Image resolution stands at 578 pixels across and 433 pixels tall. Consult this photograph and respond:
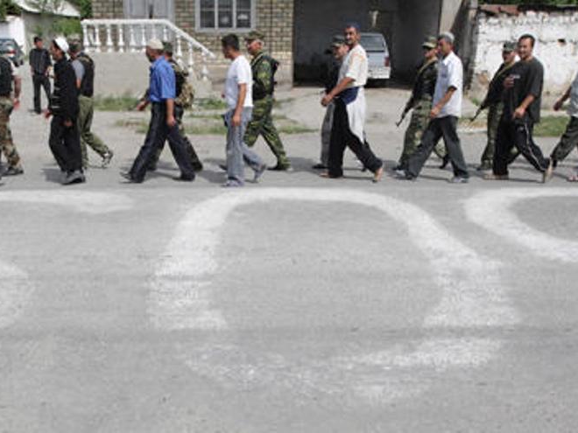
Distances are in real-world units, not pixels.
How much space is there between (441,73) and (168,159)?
166 inches

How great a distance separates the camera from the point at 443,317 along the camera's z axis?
13.5 ft

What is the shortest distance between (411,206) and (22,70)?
2133 centimetres

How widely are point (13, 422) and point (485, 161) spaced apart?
7133 millimetres

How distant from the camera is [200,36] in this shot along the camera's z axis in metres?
19.1

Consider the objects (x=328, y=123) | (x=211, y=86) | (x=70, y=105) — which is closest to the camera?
(x=70, y=105)

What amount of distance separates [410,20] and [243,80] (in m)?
18.1

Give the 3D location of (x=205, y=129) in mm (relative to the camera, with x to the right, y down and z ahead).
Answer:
(-1579, -1638, 12202)

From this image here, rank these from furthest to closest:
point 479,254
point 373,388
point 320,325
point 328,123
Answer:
point 328,123 → point 479,254 → point 320,325 → point 373,388

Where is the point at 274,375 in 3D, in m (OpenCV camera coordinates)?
(-0.08, 0.85, 3.44)

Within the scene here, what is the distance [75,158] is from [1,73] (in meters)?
1.32

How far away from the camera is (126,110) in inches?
571

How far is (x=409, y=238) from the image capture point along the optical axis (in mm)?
5522

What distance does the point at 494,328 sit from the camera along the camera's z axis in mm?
3987

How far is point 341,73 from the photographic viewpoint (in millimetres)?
7449

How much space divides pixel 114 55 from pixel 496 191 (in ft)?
38.9

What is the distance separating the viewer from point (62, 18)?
46.9 meters

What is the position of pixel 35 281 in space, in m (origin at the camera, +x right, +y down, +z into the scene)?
(-1.80, 0.46, 4.60)

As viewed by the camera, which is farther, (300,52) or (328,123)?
(300,52)

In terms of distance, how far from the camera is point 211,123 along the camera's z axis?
13093 mm

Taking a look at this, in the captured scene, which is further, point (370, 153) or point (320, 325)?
point (370, 153)

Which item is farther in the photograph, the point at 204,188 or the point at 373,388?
the point at 204,188

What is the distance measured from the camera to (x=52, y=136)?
7.25m
